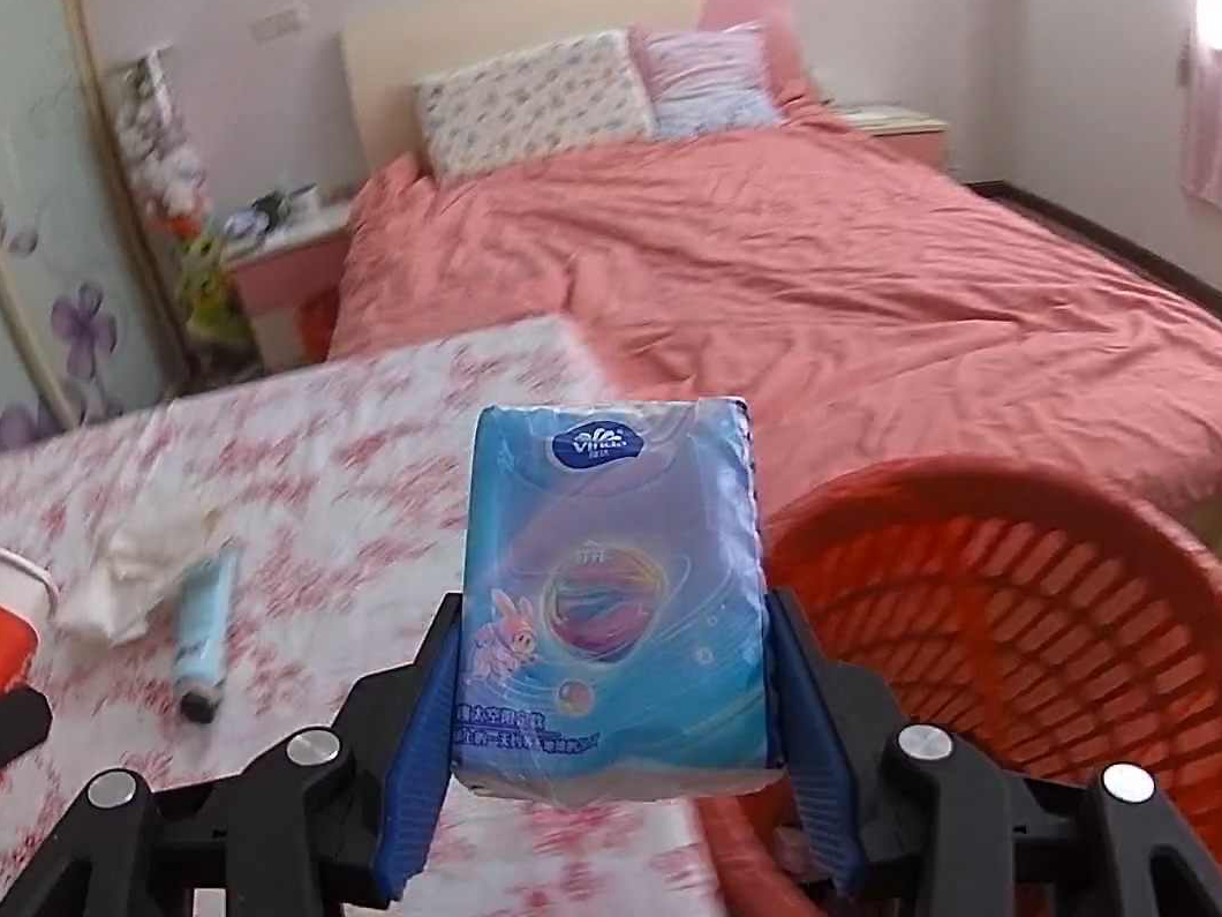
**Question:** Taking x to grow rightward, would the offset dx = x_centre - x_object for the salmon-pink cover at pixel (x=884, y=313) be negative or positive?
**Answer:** Negative

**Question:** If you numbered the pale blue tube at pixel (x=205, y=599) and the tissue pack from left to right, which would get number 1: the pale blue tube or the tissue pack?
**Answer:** The pale blue tube

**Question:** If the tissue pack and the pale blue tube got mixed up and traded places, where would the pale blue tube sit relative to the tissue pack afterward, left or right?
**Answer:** Right

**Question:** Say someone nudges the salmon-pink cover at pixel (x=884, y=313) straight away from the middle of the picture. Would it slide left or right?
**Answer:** Right

